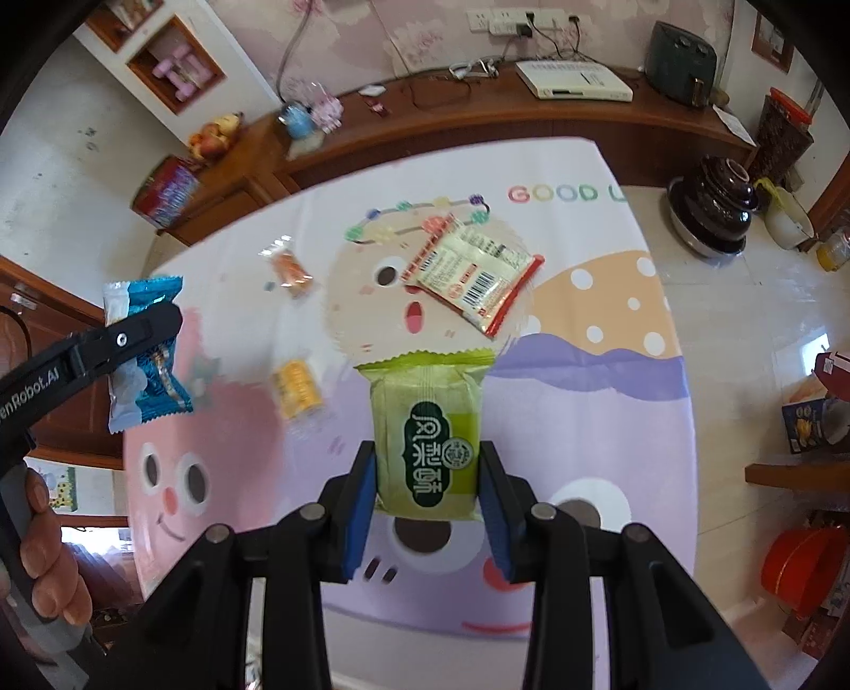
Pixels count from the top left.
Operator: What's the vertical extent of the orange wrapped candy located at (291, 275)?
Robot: 2 cm
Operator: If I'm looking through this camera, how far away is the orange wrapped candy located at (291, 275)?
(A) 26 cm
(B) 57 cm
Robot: A
